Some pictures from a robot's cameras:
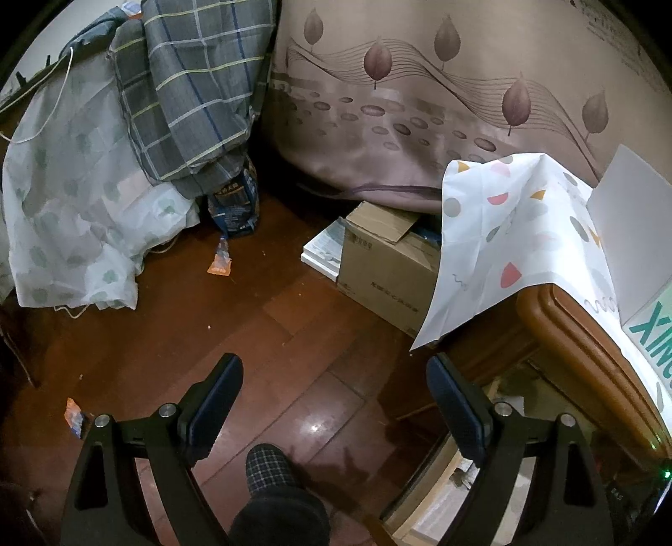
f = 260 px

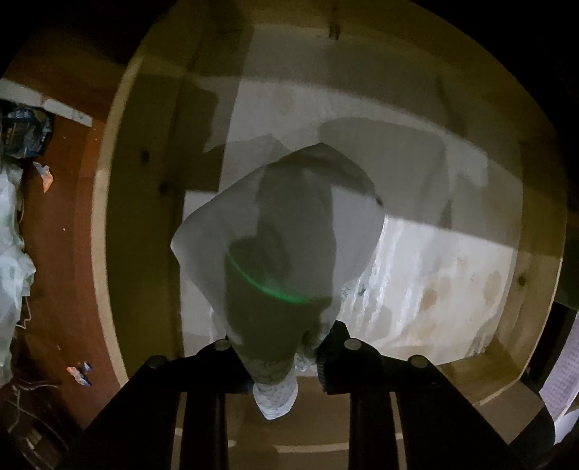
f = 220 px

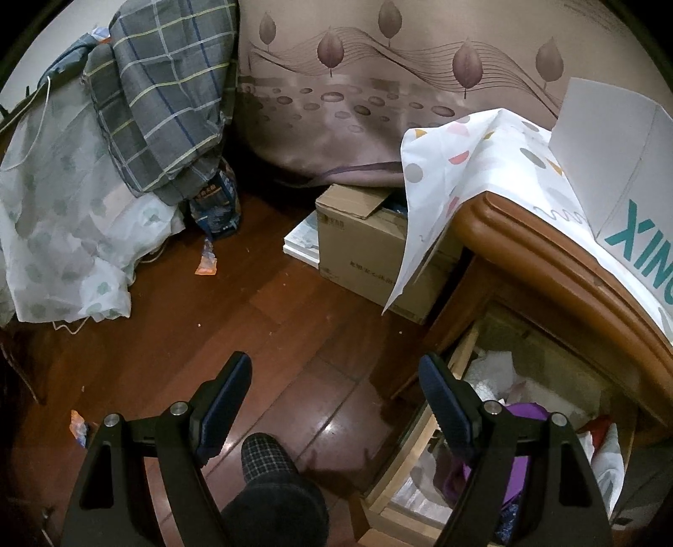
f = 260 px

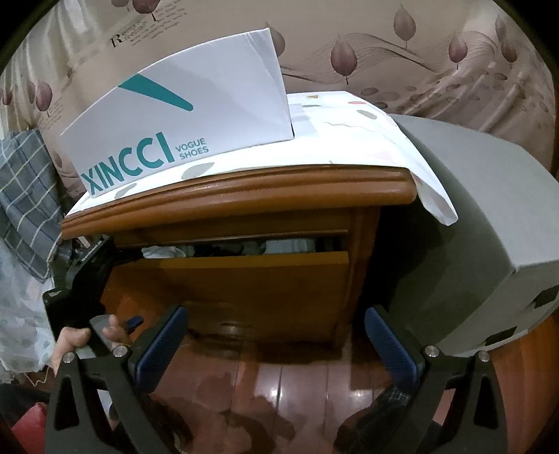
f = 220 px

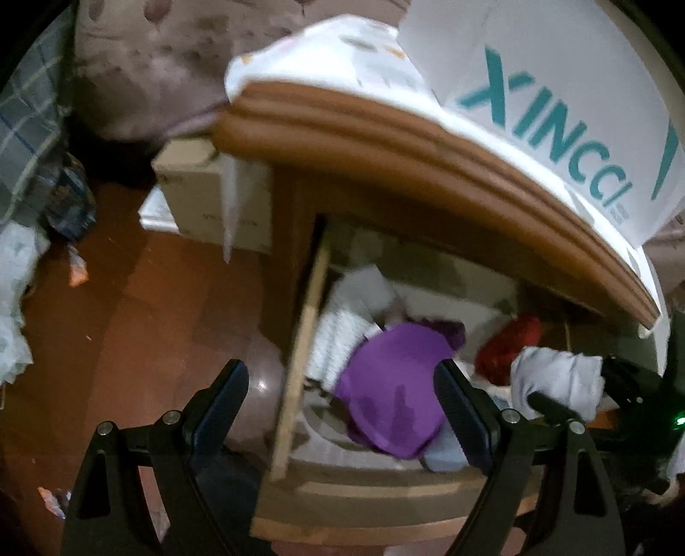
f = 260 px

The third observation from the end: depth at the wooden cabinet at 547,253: 106 mm
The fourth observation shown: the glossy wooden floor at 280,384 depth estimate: 447 mm
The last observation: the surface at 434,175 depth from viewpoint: 92 mm
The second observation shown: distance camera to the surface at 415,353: 147 mm
